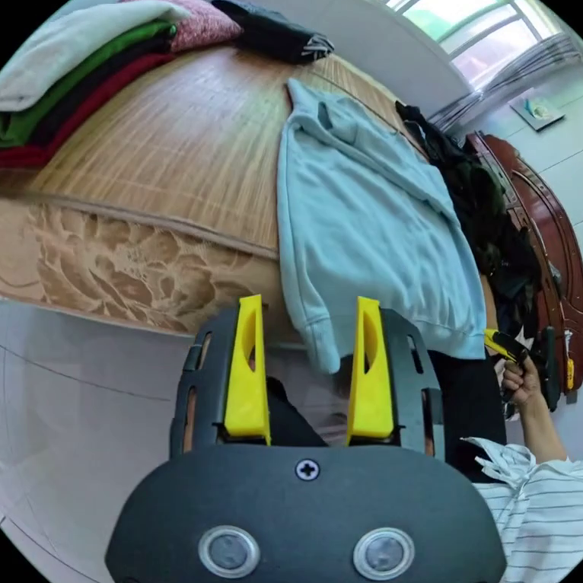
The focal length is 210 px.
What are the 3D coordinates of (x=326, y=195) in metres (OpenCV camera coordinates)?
(0.053, -0.149, 0.312)

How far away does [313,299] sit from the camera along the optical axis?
0.25m

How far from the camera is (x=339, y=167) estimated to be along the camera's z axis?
348 millimetres

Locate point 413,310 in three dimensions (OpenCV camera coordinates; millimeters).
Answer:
(206, 31, 325)

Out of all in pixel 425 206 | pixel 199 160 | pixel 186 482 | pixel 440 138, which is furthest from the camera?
pixel 440 138

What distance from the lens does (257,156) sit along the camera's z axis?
28.0 cm

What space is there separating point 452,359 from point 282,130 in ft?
2.08

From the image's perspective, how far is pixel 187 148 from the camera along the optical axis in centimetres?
23.4

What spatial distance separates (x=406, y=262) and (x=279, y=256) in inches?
9.26

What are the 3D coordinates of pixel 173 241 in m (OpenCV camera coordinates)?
(-0.125, -0.054, 0.207)

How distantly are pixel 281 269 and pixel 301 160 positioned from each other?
0.20m

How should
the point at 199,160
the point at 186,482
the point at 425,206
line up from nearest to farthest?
the point at 186,482 < the point at 199,160 < the point at 425,206

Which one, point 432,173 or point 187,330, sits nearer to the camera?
point 187,330

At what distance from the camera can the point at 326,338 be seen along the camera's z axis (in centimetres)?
24.7

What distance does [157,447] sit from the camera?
49.4cm

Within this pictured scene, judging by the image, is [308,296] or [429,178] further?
[429,178]

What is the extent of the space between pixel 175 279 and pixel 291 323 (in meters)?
0.16

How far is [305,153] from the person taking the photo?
0.33 meters

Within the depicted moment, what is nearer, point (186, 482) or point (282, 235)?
point (186, 482)

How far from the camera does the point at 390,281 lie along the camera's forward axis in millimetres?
304

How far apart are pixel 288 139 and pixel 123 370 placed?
2.468ft

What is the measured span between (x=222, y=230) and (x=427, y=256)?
15.12 inches

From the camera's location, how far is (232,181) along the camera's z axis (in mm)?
247
